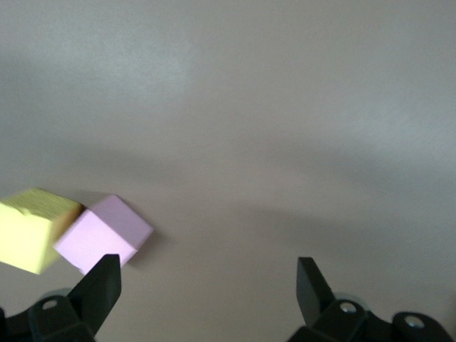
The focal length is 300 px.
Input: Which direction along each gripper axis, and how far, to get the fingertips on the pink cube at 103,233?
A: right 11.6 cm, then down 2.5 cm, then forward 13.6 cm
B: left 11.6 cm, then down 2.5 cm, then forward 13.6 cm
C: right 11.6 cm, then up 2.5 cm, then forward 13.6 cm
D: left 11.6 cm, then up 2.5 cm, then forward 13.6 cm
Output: B
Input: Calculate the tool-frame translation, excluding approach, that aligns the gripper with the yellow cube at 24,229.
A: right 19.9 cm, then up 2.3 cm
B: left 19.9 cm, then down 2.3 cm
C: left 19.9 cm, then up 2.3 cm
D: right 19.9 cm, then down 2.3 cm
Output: B
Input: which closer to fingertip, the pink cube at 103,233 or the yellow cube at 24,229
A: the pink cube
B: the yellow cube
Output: A
